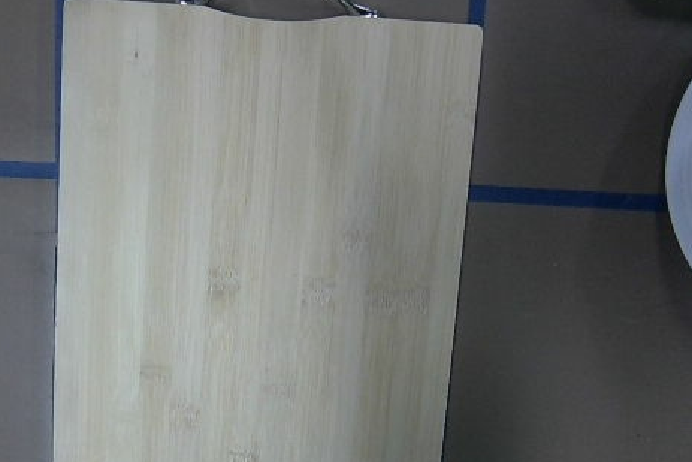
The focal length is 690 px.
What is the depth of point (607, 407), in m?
0.436
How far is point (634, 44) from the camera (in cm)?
40.6
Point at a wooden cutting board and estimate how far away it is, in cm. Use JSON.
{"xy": [265, 174], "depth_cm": 41.1}
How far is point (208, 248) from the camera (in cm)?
41.7
